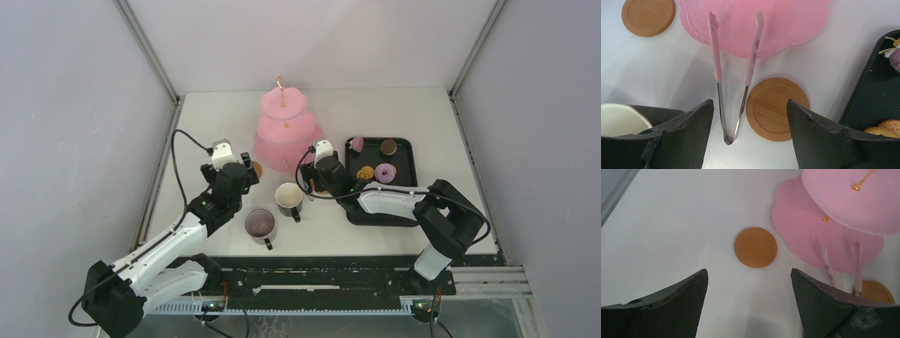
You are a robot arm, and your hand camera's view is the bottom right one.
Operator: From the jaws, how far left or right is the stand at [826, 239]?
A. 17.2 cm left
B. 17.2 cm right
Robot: B
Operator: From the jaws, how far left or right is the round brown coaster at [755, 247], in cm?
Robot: 1.2 cm right.
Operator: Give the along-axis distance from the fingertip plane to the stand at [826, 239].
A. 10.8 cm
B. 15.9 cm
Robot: B
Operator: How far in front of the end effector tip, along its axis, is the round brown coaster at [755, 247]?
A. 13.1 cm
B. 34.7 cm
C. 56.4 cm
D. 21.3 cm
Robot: A
